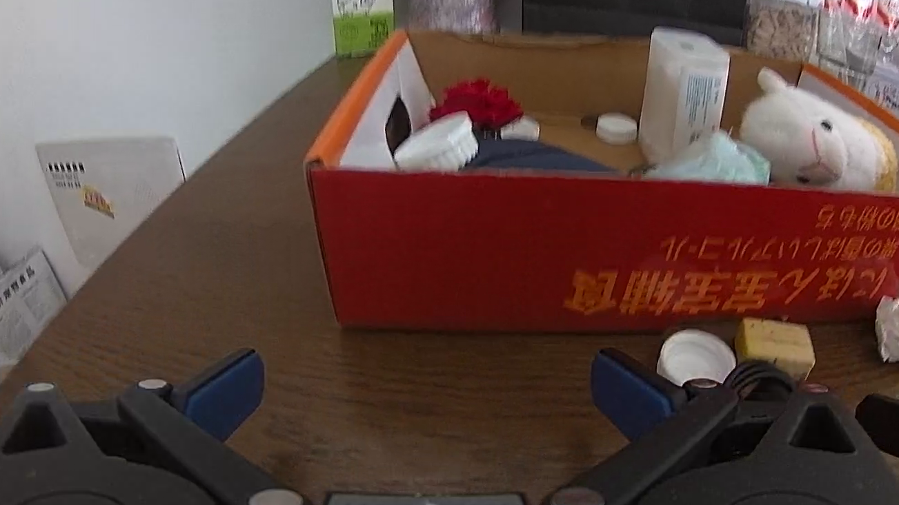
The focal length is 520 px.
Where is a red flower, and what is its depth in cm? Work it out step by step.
Pixel: (476, 100)
Endpoints: (443, 97), (523, 112)
Apparent span = √((523 - 443)² + (112 - 97)²) = 81 px
Physical span ≈ 4.8 cm
Depth = focal length · physical span / apparent span = 520 · 4.8 / 81 = 30.8 cm
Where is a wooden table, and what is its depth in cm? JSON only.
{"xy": [212, 262], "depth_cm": 24.5}
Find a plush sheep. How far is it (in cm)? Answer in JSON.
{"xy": [813, 141], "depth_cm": 17.8}
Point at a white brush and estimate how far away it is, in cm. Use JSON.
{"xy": [437, 141], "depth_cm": 23.8}
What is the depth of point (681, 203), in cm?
15.1
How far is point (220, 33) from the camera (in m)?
0.705
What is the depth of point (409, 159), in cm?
24.0
